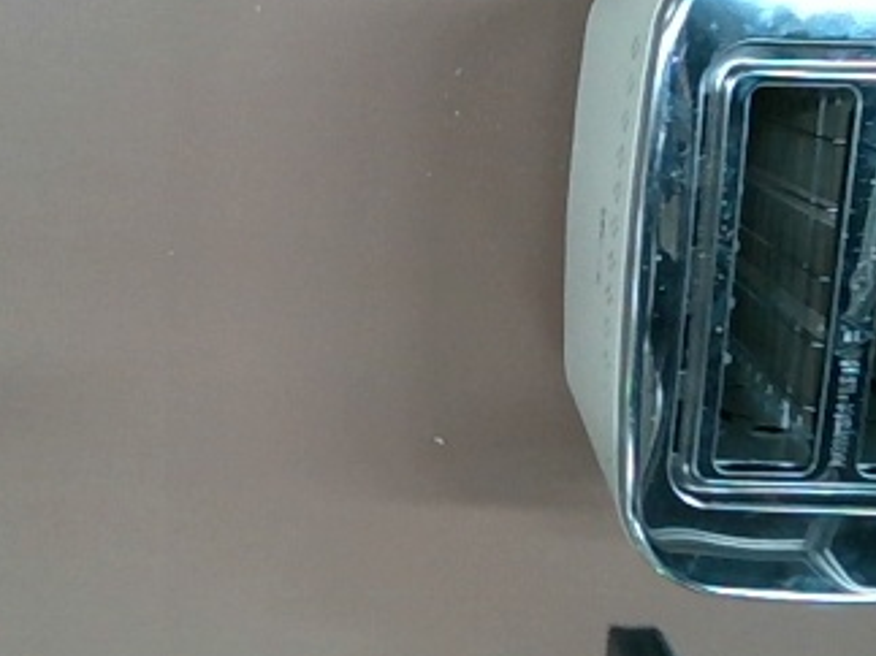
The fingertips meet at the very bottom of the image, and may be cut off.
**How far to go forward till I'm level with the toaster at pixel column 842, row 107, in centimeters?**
20.8

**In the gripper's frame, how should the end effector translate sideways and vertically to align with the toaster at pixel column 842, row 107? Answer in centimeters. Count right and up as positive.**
(+17.4, +9.2)

